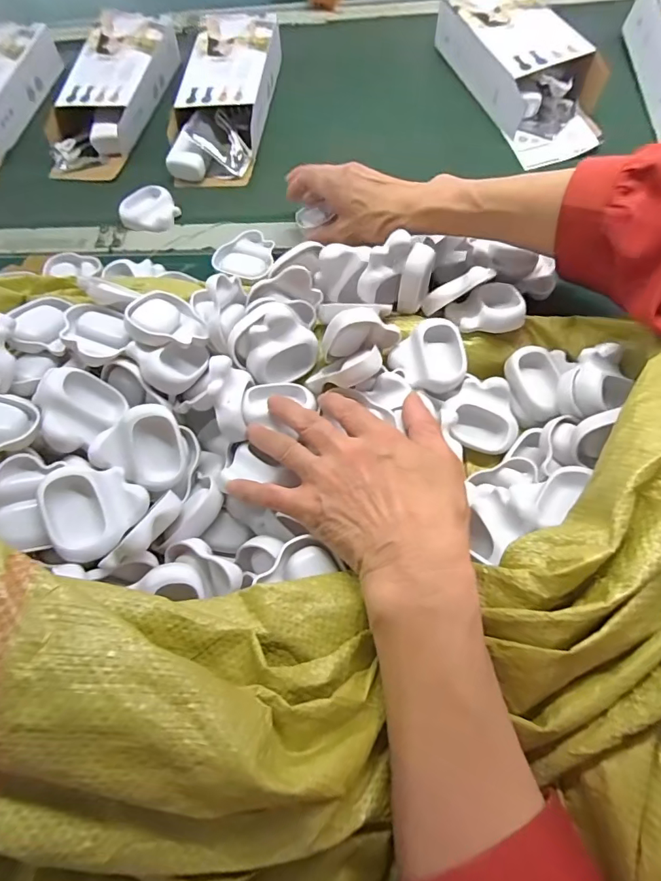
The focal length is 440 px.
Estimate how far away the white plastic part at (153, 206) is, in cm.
50.8
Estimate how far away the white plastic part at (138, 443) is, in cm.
32.1
